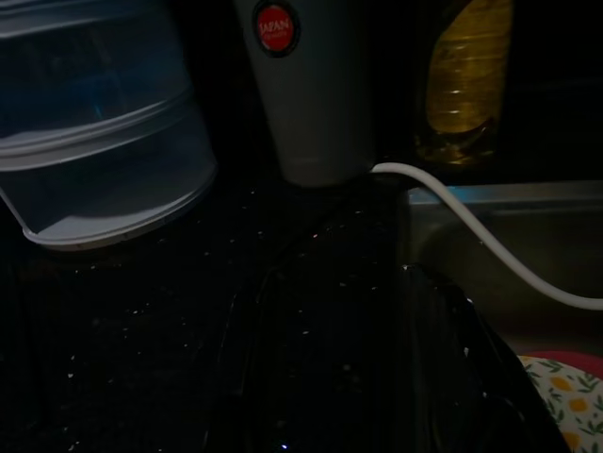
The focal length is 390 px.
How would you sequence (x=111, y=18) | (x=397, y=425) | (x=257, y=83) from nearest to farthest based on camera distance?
(x=397, y=425) < (x=111, y=18) < (x=257, y=83)

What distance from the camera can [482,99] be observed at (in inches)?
14.96

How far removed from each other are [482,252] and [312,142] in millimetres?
201

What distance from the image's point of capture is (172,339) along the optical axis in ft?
0.86

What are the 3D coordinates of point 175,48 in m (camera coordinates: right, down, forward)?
(-0.142, -0.193, 0.421)

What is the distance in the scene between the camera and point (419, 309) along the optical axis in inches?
3.76

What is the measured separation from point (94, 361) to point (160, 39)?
0.33 m

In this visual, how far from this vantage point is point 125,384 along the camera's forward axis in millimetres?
236

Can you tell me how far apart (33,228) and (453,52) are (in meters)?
0.46

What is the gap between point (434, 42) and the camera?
0.37m

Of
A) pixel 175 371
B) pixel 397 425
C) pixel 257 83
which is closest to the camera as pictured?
pixel 397 425

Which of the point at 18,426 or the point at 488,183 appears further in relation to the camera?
the point at 488,183

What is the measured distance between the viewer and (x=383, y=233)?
1.078 ft

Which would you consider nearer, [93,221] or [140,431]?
[140,431]

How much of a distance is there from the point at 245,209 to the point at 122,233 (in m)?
0.12

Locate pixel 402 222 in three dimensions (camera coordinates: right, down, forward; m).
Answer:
(0.091, -0.001, 0.356)

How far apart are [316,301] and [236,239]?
4.65 inches

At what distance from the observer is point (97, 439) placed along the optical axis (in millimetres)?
208

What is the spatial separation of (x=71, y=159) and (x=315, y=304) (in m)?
0.25

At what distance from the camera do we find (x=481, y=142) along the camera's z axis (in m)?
0.40

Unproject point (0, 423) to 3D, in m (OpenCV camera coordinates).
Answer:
(-0.181, 0.120, 0.228)

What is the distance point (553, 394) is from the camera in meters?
0.38
